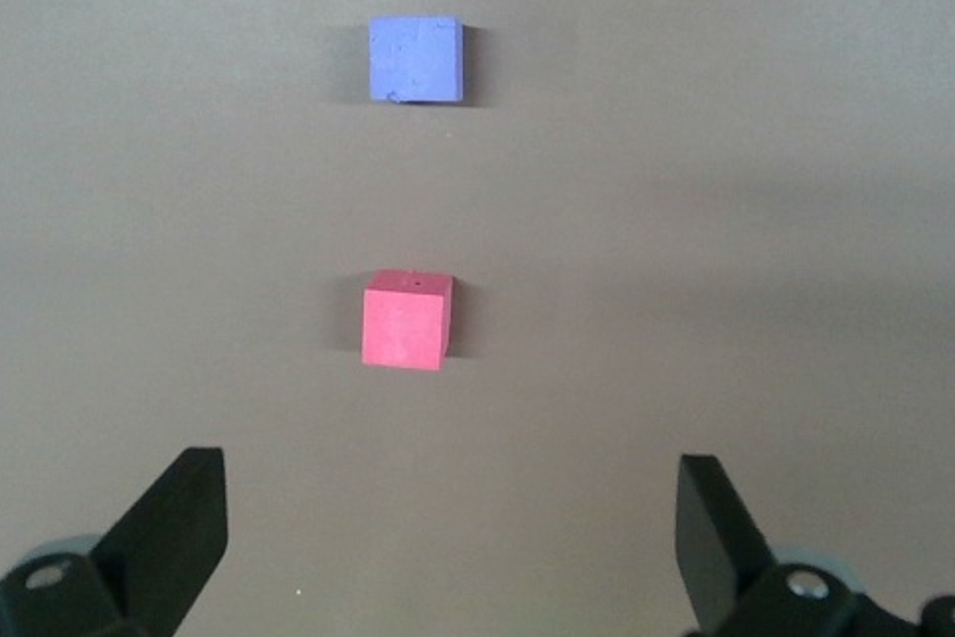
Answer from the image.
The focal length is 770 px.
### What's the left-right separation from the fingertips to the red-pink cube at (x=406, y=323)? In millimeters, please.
Something like 61mm left.

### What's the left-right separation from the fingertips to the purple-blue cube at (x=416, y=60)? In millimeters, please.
Something like 50mm left.

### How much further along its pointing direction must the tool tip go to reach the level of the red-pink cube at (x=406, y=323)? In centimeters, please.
40.9cm ahead.

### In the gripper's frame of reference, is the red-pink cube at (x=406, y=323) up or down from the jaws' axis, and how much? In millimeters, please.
Go 60mm down.

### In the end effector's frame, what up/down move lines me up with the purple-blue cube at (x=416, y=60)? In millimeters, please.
Shift 133mm up.

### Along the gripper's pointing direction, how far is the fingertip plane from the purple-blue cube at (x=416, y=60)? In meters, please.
Around 0.393m forward.

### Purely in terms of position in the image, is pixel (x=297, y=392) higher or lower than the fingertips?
Pixel (x=297, y=392) is higher in the image.

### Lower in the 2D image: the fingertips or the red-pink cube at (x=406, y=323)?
In the 2D image, the fingertips appear lower than the red-pink cube at (x=406, y=323).

